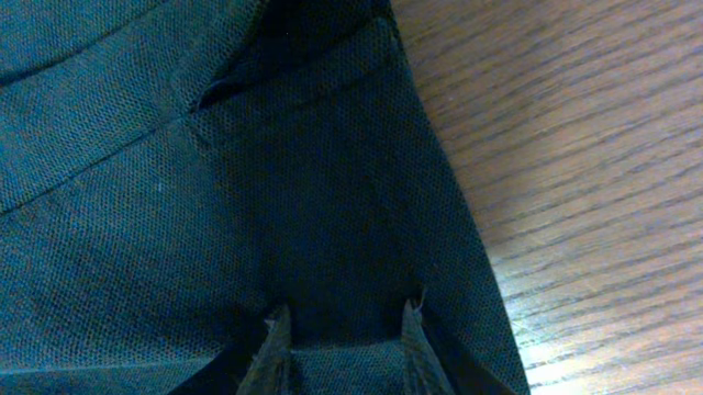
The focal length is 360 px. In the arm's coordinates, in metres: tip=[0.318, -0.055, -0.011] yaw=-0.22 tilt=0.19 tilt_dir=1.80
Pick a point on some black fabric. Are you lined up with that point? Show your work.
Black fabric: pixel (227, 185)
Going straight down, the gripper lands at: (347, 326)
Gap right in the image ≈ -0.029 m
Gap up in the image ≈ 0.039 m
Image right, in the arm's axes = (cos(yaw), sin(yaw)) = (cos(-0.22), sin(-0.22)) = (0.976, -0.218)
Image up, in the arm's axes = (-sin(yaw), cos(yaw)) = (0.218, 0.976)
Move = gap right × image right + gap up × image up = -0.029 × (0.976, -0.218) + 0.039 × (0.218, 0.976) = (-0.020, 0.044) m
Goal = tip + move = (0.318, -0.055) + (-0.020, 0.044) = (0.298, -0.011) m
Distance to move = √((-0.020)² + 0.044²) = 0.048 m
Lined up (within 0.02 m)? 0.048 ≥ 0.02, so no
